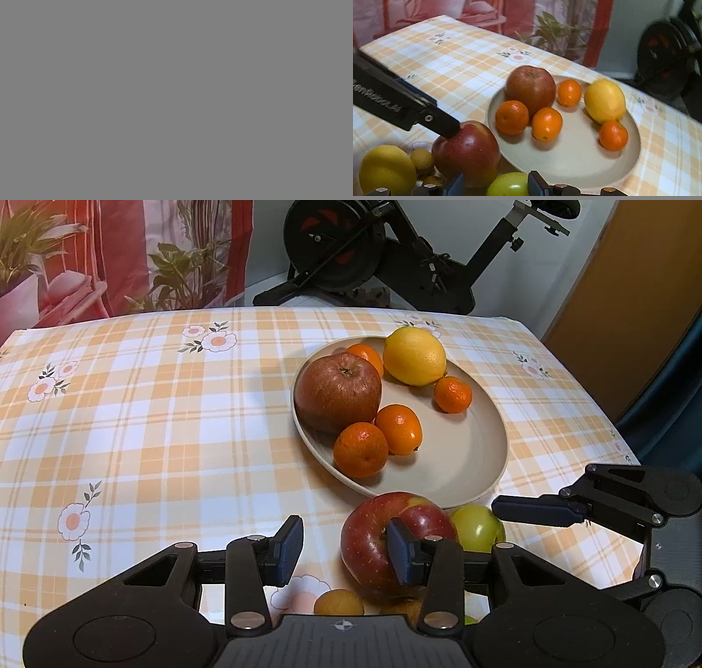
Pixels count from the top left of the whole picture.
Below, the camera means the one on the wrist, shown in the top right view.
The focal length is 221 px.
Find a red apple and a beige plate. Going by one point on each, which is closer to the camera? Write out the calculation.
Red apple: at (467, 152), depth ~ 17.3 cm
Beige plate: at (577, 163), depth ~ 23.4 cm
Depths: 17.3 < 23.4
Closer to the camera: red apple
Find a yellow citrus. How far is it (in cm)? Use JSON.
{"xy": [387, 172], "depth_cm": 16.6}
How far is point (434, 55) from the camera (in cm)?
41.5
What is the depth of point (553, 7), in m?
0.74
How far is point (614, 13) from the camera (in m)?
1.07
